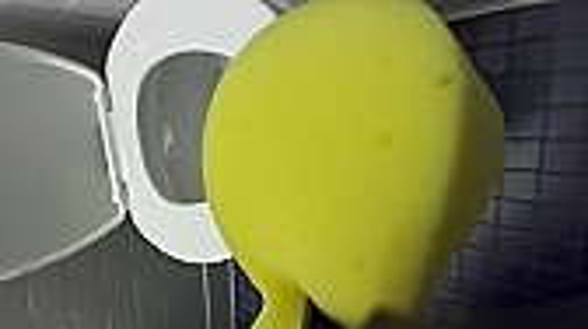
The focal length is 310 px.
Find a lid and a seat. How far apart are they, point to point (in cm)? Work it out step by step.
Lid: at (43, 159), depth ≈ 51.0 cm
Seat: at (169, 232), depth ≈ 47.0 cm
Difference in the image plane ≈ 25.5 cm
Depth difference = 51.0 − 47.0 = 4.0 cm
Total distance = √(difference in the image plane² + depth difference²) = √(25.5² + 4.0²) = 25.8 cm
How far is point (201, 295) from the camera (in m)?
1.071
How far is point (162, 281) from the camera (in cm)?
96.7
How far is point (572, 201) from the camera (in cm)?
46.0
